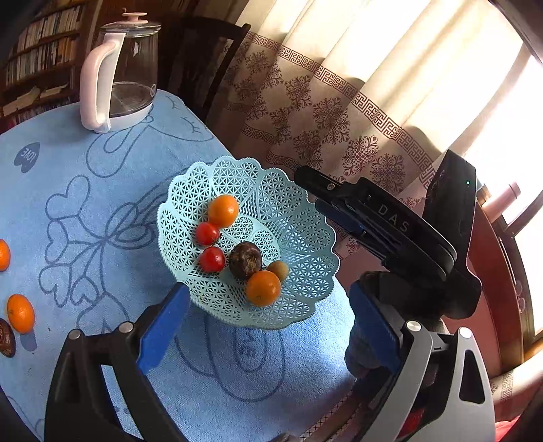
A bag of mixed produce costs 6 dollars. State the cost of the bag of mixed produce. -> The bag of mixed produce costs 6 dollars.
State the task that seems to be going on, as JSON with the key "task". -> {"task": "putting fruit into a bowl"}
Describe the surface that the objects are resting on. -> A table with a blue patterned cloth
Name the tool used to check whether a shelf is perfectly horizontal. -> A spirit level
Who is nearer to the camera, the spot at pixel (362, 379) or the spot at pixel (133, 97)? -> The spot at pixel (362, 379), it seems.
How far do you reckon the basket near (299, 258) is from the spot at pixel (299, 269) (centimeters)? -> ~1.7 cm
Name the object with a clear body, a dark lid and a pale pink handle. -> A pitcher or jug
